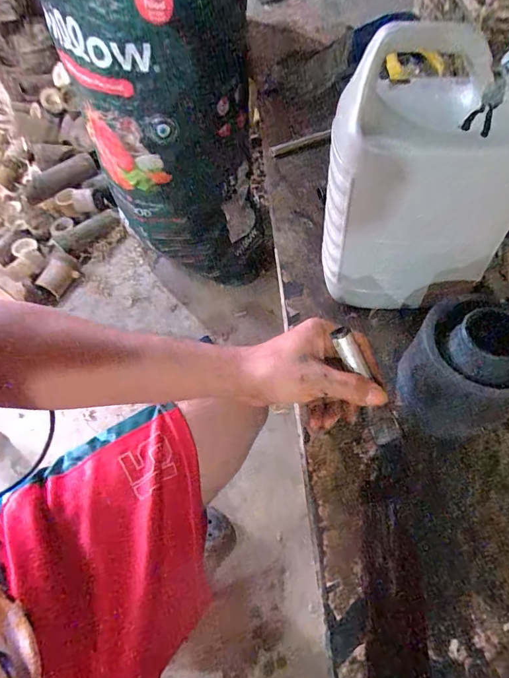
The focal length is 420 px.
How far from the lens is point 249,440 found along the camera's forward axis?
57.7 cm

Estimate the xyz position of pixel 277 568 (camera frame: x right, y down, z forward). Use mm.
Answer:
(48, 457, 811)

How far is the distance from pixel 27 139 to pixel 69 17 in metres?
0.848

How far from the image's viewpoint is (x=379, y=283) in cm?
42.7

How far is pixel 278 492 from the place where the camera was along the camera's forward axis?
35.33 inches

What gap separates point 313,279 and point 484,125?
0.807 feet

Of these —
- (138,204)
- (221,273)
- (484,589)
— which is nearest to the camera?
(484,589)

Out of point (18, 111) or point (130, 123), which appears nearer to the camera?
point (130, 123)

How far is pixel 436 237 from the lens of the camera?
369mm

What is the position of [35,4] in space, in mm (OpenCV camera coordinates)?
(-578, -890, 1195)

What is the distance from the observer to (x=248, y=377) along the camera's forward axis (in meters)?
0.353

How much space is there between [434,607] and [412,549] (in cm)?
4.3

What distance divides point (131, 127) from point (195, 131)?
0.377ft

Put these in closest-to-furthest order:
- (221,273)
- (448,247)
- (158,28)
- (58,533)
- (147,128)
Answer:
(448,247) → (58,533) → (158,28) → (147,128) → (221,273)

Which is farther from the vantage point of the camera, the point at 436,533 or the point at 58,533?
the point at 58,533

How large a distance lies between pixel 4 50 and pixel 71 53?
834 mm

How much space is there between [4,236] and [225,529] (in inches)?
42.88

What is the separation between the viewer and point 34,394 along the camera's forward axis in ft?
1.148

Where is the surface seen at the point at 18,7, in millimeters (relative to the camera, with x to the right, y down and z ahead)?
(-630, -893, 1212)

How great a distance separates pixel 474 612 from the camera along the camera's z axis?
313 millimetres

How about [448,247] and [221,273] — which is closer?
[448,247]

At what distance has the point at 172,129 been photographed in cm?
79.1

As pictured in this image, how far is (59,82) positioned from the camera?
4.322 ft
